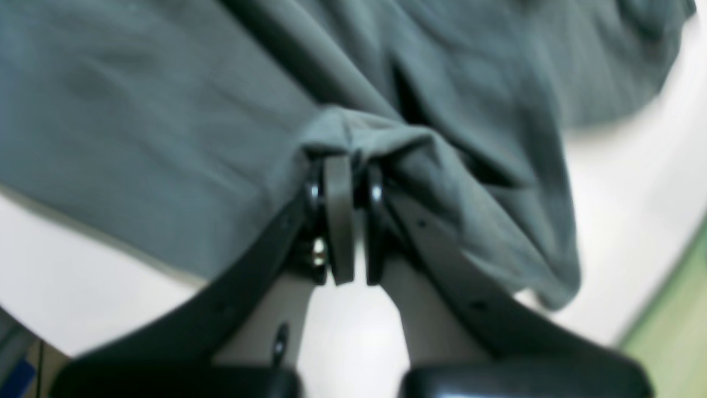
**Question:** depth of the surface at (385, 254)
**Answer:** That's 3.7 inches.

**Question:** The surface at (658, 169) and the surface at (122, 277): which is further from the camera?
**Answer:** Looks like the surface at (658, 169).

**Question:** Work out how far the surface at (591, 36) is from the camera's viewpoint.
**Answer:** The surface at (591, 36) sits about 8.8 inches away.

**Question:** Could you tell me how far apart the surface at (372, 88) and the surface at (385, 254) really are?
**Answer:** That's roughly 4.5 inches.

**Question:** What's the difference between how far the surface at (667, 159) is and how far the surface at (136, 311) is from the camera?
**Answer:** The surface at (667, 159) sits 4.4 inches further back.

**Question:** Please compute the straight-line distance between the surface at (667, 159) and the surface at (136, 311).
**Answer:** Best guess: 18.1 inches.

